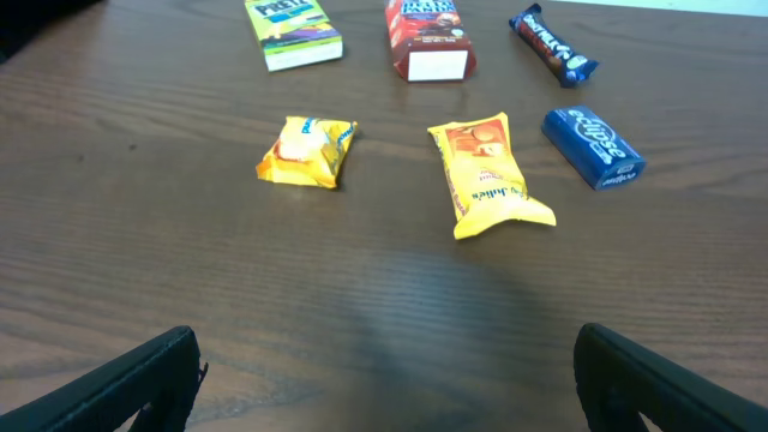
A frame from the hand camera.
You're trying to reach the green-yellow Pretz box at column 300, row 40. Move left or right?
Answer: Left
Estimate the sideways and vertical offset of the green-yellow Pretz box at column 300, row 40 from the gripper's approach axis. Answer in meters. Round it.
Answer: Left by 0.08 meters / up by 0.07 meters
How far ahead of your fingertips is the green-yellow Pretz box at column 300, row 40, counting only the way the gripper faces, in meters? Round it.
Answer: 0.34 meters
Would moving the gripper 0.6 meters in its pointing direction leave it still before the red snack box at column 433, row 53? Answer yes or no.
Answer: No
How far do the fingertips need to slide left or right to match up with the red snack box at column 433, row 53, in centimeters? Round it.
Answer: Right by 5 centimeters
